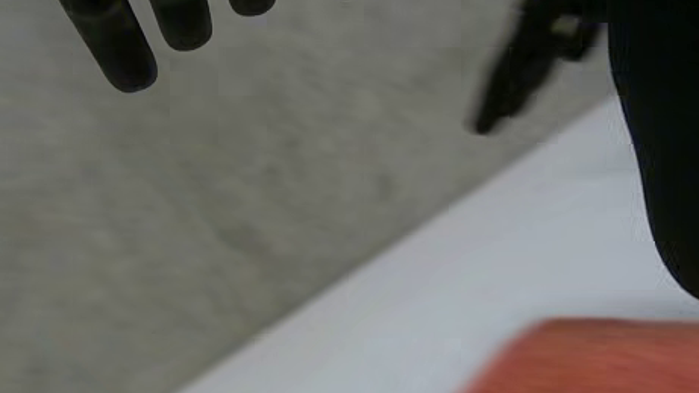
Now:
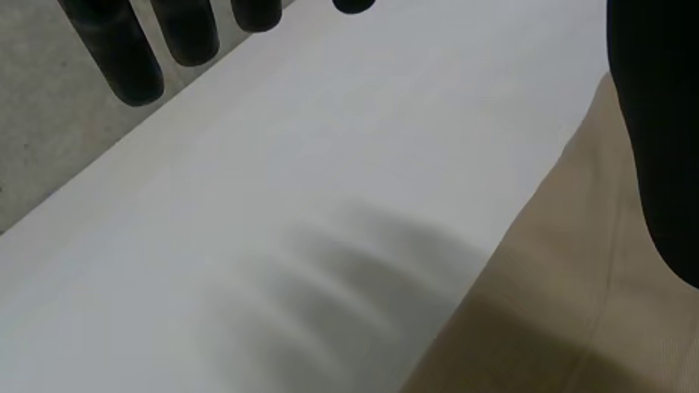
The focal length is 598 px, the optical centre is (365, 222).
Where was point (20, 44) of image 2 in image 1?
[128, 287]
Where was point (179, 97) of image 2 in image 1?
[260, 341]
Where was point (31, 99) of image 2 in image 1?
[126, 336]
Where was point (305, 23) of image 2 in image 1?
[385, 285]
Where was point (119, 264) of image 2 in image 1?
out of view
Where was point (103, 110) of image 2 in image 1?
[189, 348]
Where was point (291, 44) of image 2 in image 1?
[369, 309]
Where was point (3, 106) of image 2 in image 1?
[101, 342]
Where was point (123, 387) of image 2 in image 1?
out of view
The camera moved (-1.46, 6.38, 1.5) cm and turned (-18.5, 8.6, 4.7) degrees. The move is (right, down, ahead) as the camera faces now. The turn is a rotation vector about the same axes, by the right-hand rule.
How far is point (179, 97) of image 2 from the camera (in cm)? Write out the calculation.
In image 1: (260, 341)
Lens distortion: small
With the camera's turn undone = (260, 341) rotated by (18.5, -8.6, -4.7) degrees = (168, 159)
Shift in y = 159 - 97 = 62 px
Pixels from centre = 159 - 222 = -63 px
Depth = (focal length · move down - pixels from centre · move ahead) / shift = (598 · 6.38 - (-63) · 1.5) / 62 = (3815.24 - (-94.5)) / 62 = 3909.74 / 62 = 63.1 cm
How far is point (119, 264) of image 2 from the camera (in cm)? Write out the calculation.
In image 1: out of view, so can't triangulate
Depth ≈ 37.1 cm
